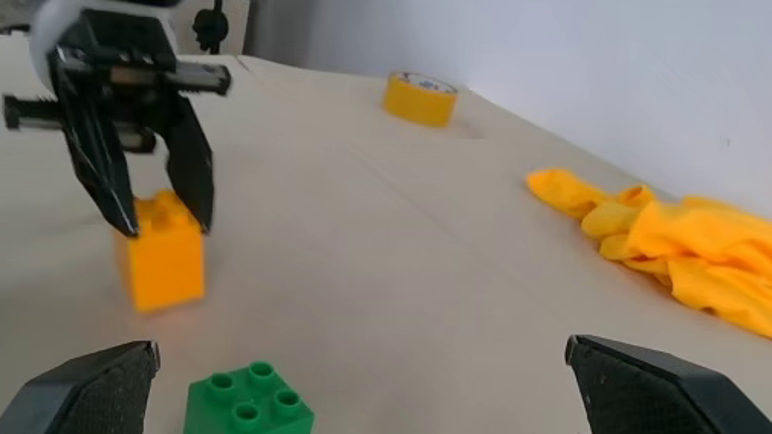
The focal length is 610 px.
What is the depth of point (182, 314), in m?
0.29
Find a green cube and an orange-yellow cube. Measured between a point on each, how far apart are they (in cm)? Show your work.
Green cube: at (246, 424), depth ≈ 19.2 cm
Orange-yellow cube: at (161, 263), depth ≈ 27.5 cm
Difference across the image ≈ 7.7 cm
Depth difference = 27.5 − 19.2 = 8.3 cm
Distance = √(difference across the image² + depth difference²) = √(7.7² + 8.3²) = 11.3 cm
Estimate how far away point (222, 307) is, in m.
0.31
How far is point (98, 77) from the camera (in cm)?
25.3
